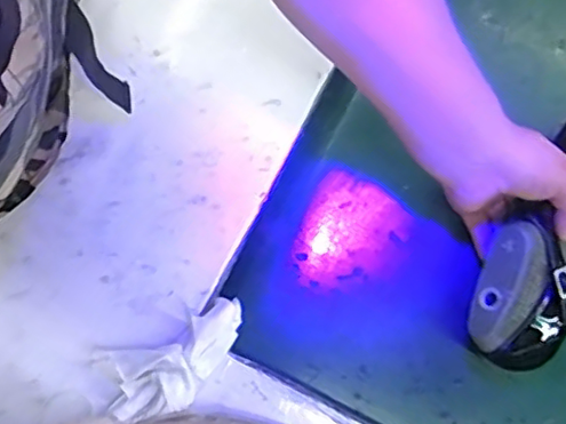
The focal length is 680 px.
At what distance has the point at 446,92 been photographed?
40.6cm

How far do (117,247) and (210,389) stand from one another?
0.447ft

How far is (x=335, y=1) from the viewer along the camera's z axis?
355 mm

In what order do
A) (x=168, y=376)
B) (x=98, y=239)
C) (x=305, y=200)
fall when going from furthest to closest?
(x=305, y=200) → (x=98, y=239) → (x=168, y=376)

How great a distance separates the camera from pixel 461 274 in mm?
598

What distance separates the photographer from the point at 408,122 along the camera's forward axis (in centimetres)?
42.0

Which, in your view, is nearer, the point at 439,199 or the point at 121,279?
the point at 121,279

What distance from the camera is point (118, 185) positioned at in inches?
22.29

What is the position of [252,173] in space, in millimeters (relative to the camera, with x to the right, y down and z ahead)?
(-25, -32, 563)

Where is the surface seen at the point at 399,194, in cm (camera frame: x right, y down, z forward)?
(10.6, -1.6, 61.7)

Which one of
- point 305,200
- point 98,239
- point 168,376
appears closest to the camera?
point 168,376

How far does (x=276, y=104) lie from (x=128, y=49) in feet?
0.446

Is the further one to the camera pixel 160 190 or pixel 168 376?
pixel 160 190

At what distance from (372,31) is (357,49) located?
1.6 cm

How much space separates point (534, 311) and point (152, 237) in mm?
306

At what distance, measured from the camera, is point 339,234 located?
0.601 m

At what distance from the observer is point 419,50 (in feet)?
1.246

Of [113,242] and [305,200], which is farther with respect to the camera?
[305,200]

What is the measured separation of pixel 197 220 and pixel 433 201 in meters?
0.213

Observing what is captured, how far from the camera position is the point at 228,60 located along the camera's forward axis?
23.17 inches

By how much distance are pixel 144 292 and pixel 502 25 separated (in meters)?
0.426

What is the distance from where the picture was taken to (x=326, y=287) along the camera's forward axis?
595 millimetres

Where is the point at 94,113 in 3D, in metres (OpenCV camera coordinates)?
(-0.159, -0.083, 0.580)
